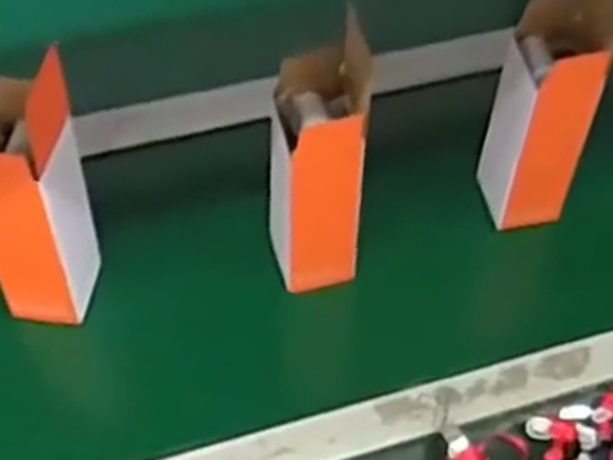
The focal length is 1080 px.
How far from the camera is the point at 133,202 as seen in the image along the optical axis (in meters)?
0.98

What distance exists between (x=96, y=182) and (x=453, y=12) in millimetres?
645

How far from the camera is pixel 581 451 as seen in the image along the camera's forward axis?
80.0 cm

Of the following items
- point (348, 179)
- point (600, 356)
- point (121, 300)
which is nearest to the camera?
point (348, 179)

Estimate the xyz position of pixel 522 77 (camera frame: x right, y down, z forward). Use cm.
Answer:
(16.5, -11.7, 82.8)

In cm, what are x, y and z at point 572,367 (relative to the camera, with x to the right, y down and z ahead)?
(21.2, 11.0, 84.8)

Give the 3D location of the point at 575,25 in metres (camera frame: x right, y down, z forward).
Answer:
(0.198, -0.150, 0.794)

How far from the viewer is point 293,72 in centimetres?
77.3

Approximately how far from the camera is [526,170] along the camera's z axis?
0.87m

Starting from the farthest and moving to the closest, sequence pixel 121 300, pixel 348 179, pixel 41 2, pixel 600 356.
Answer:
pixel 41 2
pixel 121 300
pixel 600 356
pixel 348 179

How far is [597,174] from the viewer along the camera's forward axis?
1.03m

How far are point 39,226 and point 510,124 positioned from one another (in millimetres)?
369

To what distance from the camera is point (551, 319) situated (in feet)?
3.49

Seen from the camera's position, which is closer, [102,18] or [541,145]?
[541,145]

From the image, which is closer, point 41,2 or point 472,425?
point 472,425

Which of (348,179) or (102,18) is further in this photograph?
(102,18)

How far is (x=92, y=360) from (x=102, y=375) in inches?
0.65

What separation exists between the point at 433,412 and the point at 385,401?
1.57 inches

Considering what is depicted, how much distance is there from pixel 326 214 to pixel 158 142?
23.4cm

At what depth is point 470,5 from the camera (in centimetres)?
144.2

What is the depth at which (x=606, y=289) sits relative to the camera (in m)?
1.07

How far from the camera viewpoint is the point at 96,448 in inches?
39.60

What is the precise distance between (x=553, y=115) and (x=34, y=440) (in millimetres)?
556
